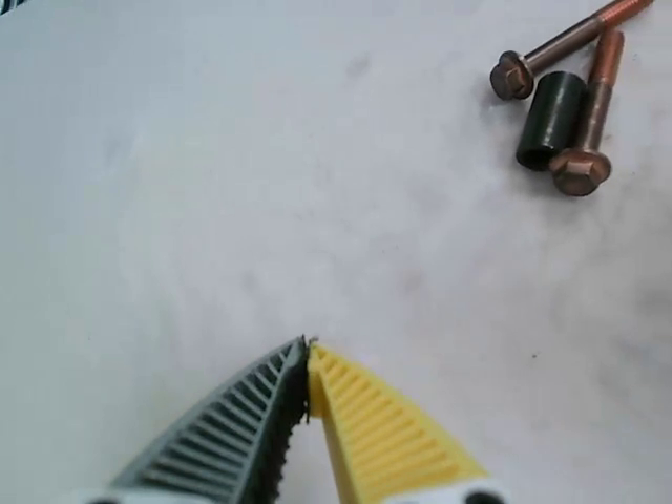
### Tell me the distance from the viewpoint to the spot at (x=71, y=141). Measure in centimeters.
It's about 31.0 cm away.

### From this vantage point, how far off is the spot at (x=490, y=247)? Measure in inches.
Looks like 6.9 in.

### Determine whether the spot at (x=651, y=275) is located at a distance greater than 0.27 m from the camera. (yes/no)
no

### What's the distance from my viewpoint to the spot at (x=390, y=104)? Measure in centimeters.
Depth: 21.6 cm.

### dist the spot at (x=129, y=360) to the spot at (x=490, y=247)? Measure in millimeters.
That's roughly 171 mm.

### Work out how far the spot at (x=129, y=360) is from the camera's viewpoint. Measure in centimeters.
Roughly 22.4 cm.

